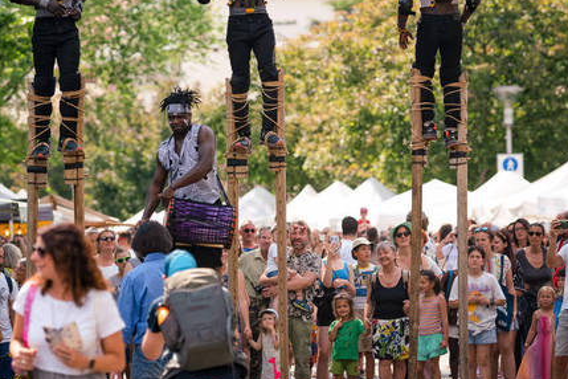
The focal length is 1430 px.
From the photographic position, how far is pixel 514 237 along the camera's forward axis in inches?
754

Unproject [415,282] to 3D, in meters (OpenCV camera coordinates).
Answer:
(1.23, 0.87, 13.44)

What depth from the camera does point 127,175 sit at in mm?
68879

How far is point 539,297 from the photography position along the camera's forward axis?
56.8 feet

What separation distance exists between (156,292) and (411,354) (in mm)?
4580

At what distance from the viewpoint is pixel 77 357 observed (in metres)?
7.20

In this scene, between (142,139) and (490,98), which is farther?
(142,139)

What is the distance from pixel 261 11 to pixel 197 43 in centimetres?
3273

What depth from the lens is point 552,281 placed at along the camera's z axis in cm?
1763

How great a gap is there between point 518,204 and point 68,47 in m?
16.5

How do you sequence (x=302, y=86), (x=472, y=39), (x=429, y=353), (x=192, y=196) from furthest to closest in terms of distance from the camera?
(x=302, y=86), (x=472, y=39), (x=429, y=353), (x=192, y=196)

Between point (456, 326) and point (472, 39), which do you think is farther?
point (472, 39)

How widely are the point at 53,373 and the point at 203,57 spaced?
3968 cm

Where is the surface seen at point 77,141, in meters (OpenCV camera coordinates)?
(-1.89, -0.44, 12.99)

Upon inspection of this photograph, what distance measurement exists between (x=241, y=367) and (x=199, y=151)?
4098 millimetres

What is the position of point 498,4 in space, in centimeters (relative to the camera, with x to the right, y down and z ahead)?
(618, -533, 4110)

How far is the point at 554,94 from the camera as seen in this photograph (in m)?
41.6

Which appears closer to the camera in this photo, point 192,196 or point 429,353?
point 192,196

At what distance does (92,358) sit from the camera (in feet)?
23.8

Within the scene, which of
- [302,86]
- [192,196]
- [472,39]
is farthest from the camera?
[302,86]

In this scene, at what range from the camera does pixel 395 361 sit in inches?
669

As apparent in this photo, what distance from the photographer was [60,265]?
285 inches

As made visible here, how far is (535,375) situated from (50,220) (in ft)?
65.9
